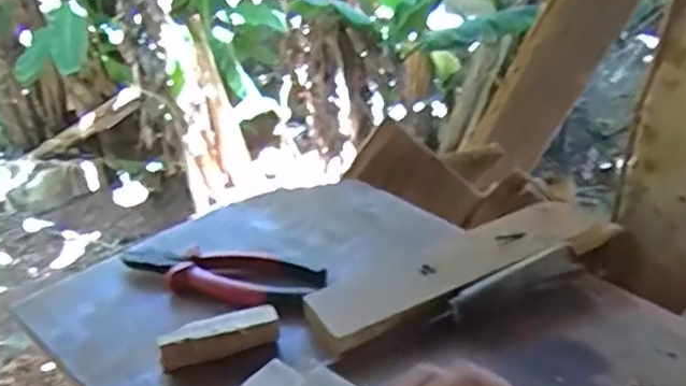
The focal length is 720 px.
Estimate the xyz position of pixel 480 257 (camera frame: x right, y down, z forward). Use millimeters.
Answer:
(115, 54, 605)

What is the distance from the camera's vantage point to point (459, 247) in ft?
2.02

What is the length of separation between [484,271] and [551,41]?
416 mm

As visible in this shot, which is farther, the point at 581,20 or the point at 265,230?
the point at 581,20

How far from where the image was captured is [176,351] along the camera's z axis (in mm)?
528

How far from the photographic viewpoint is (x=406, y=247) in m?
0.64

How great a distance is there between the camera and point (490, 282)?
57.5cm

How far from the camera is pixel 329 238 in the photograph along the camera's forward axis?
26.81 inches

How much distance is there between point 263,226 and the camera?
70.5cm

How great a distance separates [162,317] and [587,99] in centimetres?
89.0

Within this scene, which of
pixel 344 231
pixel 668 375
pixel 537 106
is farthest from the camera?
pixel 537 106

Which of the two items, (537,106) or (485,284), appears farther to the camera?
(537,106)

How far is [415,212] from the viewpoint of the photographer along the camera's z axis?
2.304 ft

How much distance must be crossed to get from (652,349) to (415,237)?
0.707 feet

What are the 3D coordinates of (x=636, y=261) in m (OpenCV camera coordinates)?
(0.348, 0.082, 0.860)

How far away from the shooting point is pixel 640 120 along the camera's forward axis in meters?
0.78

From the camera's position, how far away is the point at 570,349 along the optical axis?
0.55 m

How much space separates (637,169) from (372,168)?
0.29 metres

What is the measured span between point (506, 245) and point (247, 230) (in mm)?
246

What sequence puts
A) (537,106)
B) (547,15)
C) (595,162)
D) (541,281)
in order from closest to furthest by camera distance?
(541,281), (547,15), (537,106), (595,162)

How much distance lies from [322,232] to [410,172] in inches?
6.52

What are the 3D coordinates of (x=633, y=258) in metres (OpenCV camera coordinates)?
(0.346, 0.078, 0.860)

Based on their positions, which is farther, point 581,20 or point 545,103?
point 545,103
